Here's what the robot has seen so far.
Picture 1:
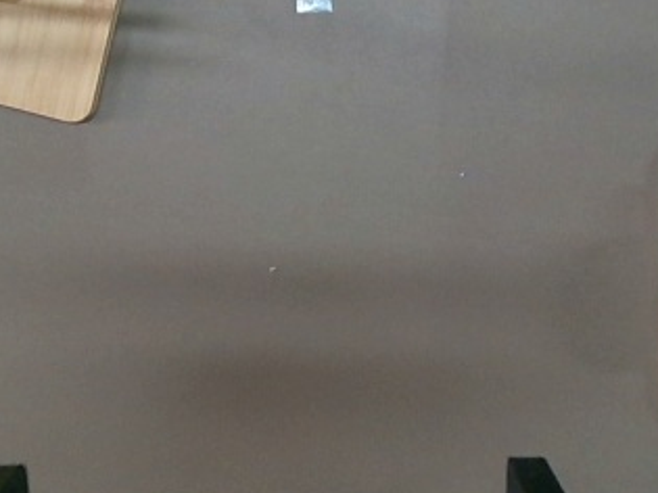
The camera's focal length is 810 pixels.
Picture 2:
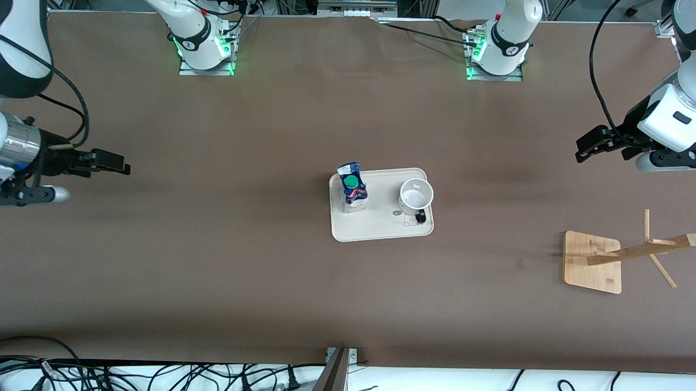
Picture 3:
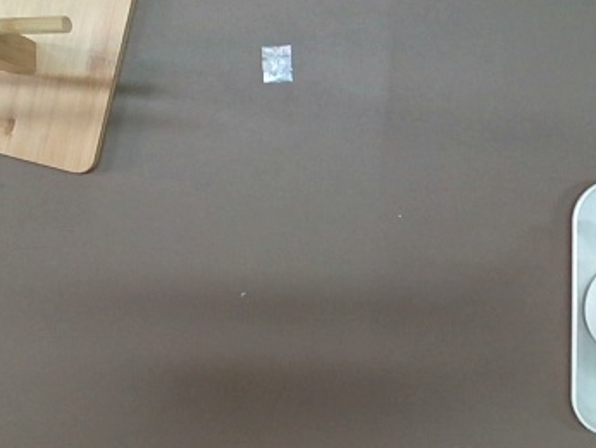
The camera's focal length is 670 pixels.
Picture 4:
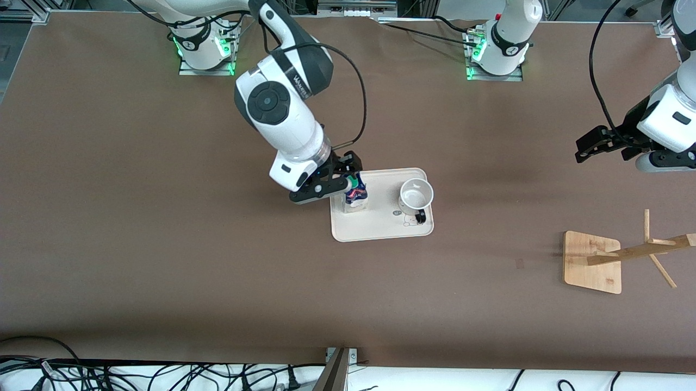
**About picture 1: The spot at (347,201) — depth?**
The camera is 55.9 centimeters from the spot at (347,201).

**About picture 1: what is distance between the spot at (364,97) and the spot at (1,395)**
Just about 33.1 centimeters.

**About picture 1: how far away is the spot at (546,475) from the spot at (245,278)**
They're about 43.3 centimeters apart.

